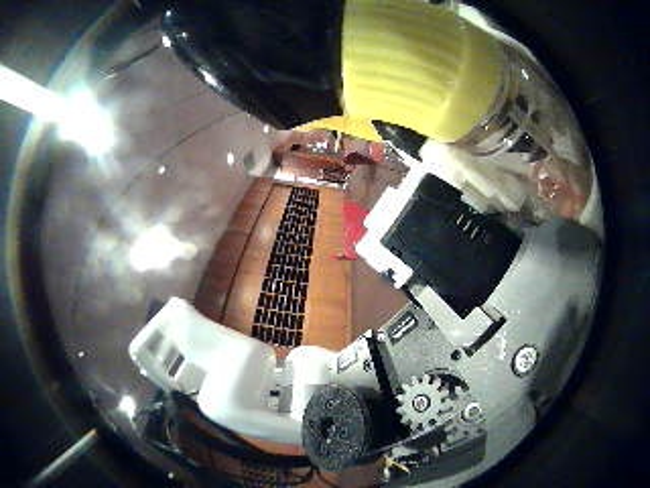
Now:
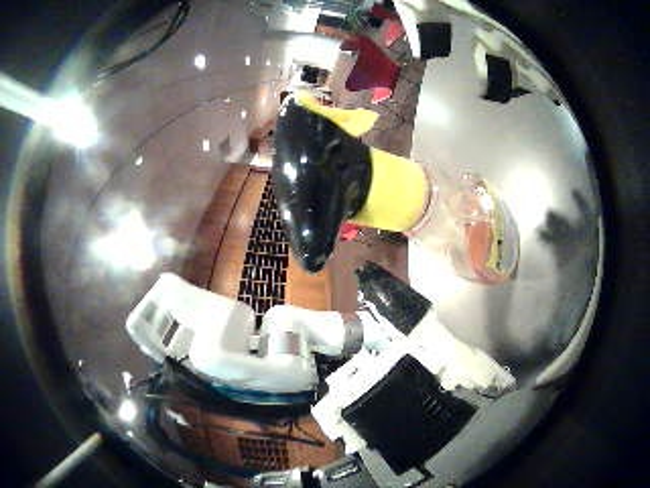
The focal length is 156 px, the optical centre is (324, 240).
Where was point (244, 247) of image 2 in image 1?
[266, 259]
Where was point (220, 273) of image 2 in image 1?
[239, 284]
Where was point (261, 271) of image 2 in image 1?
[281, 284]
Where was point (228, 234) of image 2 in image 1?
[250, 246]
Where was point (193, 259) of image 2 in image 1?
[213, 271]
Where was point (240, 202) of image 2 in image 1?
[263, 215]
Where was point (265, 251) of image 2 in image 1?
[286, 263]
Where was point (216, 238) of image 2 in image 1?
[237, 253]
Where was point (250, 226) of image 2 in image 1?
[273, 239]
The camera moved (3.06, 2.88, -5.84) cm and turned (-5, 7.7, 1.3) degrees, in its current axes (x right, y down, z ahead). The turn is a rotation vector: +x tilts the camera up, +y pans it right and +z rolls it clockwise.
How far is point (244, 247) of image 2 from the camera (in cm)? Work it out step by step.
Match in image 1: (266, 259)
Lens distortion: small
Without the rotation = (266, 259) rotated by (5, -7.7, -1.3) degrees = (242, 248)
Disparity in x = 242 - 244 = -2 px, too small to triangulate
Depth by eye ~ 281.6 cm
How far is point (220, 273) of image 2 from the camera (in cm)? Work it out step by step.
Match in image 1: (239, 284)
Lens distortion: too large to triangulate
Depth by eye ~ 247.4 cm
